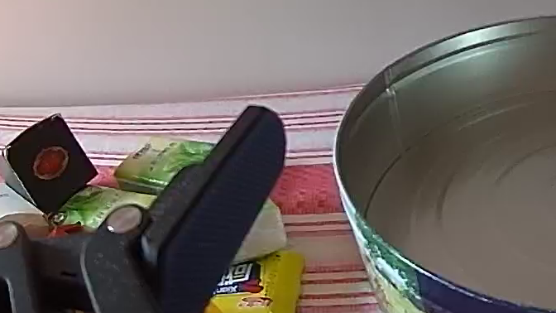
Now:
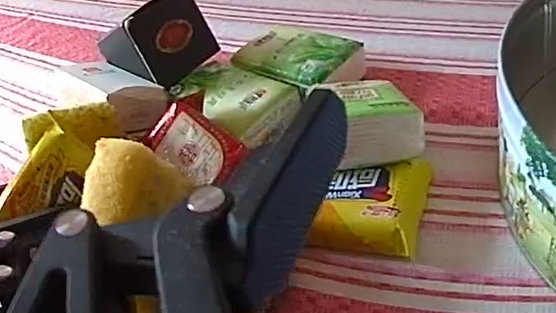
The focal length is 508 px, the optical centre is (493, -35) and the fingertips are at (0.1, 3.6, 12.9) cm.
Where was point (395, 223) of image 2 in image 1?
[268, 312]
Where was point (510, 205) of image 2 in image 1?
[374, 283]
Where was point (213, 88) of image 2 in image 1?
[91, 210]
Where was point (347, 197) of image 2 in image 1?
[225, 292]
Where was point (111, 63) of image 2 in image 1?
[8, 185]
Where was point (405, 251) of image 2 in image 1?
out of view
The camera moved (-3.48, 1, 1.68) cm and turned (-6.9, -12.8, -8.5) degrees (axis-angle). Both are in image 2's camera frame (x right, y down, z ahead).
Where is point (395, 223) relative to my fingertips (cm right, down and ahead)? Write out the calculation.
Same point in image 1: (268, 312)
Lens distortion: too large to triangulate
Depth ~ 17.6 cm
Right of the camera ~ -3.8 cm
Down from the camera ~ 10.0 cm
From the fingertips = (right, down, depth) - fingertips = (-3.8, 10.0, 17.6) - (0.1, 3.6, 12.9) = (-3.9, 6.4, 4.7) cm
Would the fingertips close on that exact spot? no
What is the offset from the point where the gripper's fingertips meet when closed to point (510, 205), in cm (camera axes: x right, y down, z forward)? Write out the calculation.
Same point in image 1: (374, 283)
Lens distortion: too large to triangulate
Depth ~ 19.6 cm
Right of the camera ~ 0.7 cm
Down from the camera ~ 10.1 cm
From the fingertips = (right, down, depth) - fingertips = (0.7, 10.1, 19.6) - (0.1, 3.6, 12.9) = (0.6, 6.5, 6.7) cm
Would the fingertips close on that exact spot? no
